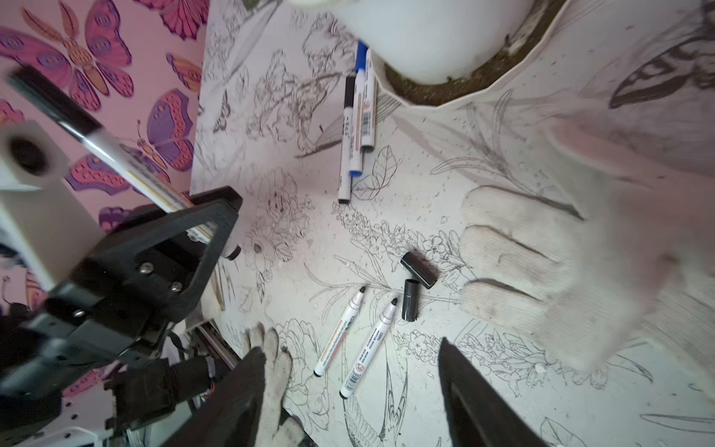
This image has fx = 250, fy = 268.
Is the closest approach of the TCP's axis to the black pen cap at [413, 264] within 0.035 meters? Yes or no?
No
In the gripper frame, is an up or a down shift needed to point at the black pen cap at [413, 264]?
You'd move down.
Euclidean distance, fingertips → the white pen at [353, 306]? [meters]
Distance is 0.180 meters.
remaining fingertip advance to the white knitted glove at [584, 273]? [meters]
Something like 0.060 meters.
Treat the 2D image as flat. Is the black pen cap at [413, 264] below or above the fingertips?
In the 2D image, the black pen cap at [413, 264] is above the fingertips.
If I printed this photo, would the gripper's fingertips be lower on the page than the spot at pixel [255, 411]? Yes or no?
No.
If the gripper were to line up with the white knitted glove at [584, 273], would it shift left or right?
That's right.
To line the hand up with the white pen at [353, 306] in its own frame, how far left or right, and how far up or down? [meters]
It's 0.006 meters right and 0.114 meters down in the gripper's frame.
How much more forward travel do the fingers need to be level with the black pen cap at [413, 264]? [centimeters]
12.5 centimeters more.
